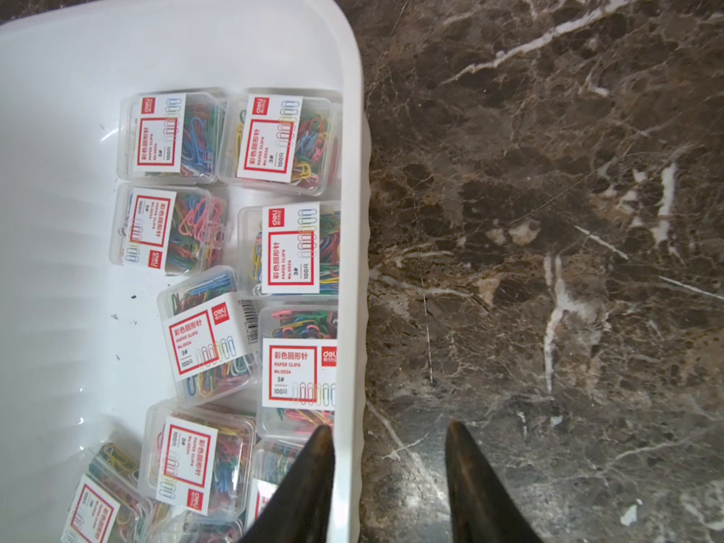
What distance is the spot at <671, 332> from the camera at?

14.3 centimetres

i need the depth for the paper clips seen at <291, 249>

17.5 centimetres

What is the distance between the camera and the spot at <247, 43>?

17.2 centimetres

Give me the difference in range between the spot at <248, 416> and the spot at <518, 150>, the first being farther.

2.6 centimetres

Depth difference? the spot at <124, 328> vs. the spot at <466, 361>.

6.8 centimetres

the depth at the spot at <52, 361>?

23.3 centimetres

